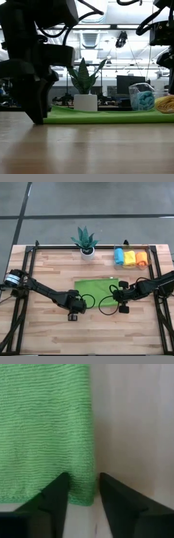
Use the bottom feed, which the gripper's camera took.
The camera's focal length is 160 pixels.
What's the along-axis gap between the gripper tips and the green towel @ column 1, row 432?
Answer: 0.01 m.
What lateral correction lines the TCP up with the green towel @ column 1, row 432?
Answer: Left: 0.06 m.
